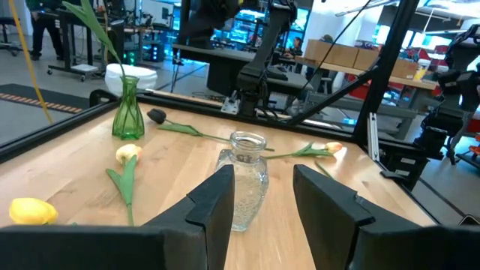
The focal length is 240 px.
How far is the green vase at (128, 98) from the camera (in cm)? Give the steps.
Real size ≈ 13.0 cm
Edges: (128, 76), (128, 139)
Size in pixels = 139 - 76 = 63 px
Depth = focal length × real size / size in pixels = 240 × 13.0 / 63 = 49.5 cm
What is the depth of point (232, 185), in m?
0.090
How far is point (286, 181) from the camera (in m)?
0.476
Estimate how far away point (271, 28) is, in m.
0.749
